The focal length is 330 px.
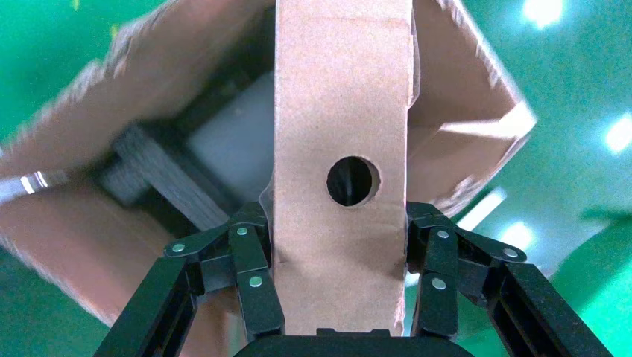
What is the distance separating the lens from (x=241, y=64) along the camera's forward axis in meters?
0.479

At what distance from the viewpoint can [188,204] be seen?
16.01 inches

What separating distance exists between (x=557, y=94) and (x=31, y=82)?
2.671 ft

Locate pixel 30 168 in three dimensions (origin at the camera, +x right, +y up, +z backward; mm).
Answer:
(-262, 12, -293)

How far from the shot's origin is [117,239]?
0.360 metres

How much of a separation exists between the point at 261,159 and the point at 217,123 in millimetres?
87

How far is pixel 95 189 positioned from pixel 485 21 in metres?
0.616

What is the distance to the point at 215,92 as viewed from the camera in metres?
0.482

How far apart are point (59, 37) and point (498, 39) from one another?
645 millimetres

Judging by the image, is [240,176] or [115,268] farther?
[240,176]

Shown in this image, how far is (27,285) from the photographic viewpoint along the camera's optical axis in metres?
0.486

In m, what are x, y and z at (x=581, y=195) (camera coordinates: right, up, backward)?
(0.514, -0.026, -0.628)

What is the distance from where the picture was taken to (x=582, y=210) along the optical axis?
0.636 metres

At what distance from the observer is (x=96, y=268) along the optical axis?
0.306 metres

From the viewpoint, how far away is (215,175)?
0.506 meters

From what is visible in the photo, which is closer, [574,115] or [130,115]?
[130,115]
